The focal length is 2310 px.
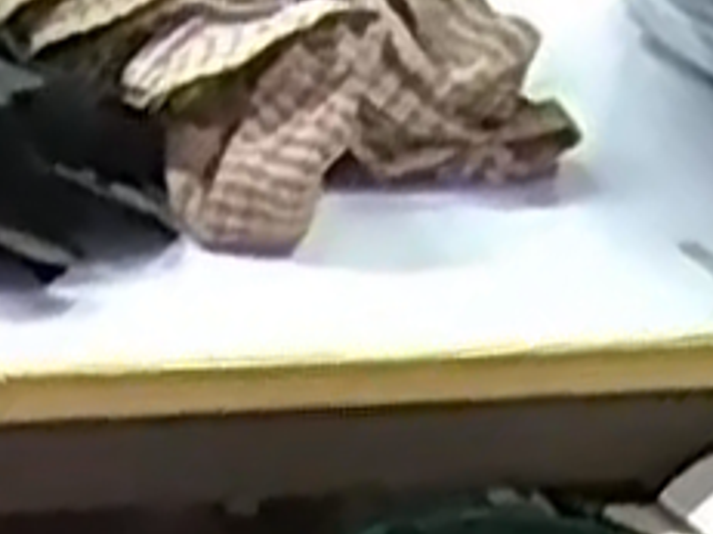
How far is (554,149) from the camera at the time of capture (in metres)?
0.886

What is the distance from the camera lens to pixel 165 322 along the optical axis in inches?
28.58

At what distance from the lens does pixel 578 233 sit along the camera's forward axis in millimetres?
841

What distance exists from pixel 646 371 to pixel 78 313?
18.4 centimetres

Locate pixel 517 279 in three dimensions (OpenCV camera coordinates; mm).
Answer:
(56, 4, 820)

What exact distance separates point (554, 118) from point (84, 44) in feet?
0.587

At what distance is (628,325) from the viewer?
79.8cm

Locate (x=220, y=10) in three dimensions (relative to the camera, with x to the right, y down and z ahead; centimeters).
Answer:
(-5.1, -9.6, 87.0)

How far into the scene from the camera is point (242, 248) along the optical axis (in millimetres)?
784

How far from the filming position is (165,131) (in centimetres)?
79.2

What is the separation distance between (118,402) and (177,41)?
218 millimetres

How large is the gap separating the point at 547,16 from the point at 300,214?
43.2 cm

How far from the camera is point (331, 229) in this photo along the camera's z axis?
0.837 meters

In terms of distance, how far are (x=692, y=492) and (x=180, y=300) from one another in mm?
184

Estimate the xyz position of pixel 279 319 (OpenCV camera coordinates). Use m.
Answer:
(-0.025, 0.017, 0.739)

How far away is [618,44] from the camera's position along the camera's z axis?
3.553ft

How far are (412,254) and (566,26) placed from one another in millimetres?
358

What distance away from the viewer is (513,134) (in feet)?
2.870
